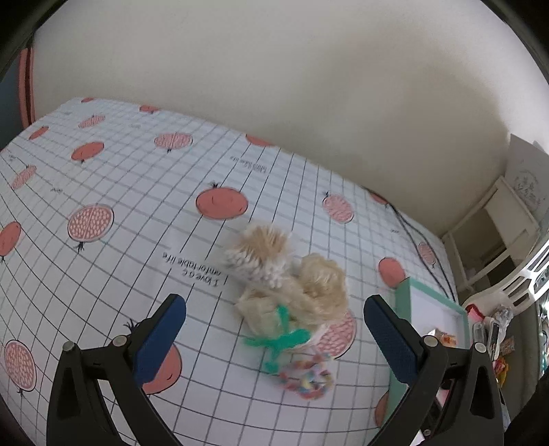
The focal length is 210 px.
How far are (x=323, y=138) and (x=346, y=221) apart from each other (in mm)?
235

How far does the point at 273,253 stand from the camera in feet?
0.69

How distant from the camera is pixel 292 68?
345 millimetres

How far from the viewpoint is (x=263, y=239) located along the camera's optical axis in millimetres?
223

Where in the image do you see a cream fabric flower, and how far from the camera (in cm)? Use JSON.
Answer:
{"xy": [321, 286], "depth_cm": 20.8}

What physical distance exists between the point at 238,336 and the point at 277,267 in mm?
78

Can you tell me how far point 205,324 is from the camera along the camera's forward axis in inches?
7.09

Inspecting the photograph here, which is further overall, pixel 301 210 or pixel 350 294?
pixel 301 210

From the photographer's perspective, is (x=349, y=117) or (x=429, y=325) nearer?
(x=429, y=325)

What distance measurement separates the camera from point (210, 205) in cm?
26.6

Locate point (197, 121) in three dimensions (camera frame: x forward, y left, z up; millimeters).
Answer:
(389, 164, 249)

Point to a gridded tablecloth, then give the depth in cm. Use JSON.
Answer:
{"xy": [120, 206], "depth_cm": 21.6}

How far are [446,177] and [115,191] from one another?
2.362 ft

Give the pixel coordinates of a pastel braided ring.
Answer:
[307,376]

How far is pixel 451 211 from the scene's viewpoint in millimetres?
473

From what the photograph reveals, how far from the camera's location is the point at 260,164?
1.176ft

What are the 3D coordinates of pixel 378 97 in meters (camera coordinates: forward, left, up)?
(0.346, -0.230, 0.302)

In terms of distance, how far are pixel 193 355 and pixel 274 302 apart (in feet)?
0.30

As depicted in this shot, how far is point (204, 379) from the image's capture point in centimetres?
14.8

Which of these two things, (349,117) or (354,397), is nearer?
(354,397)
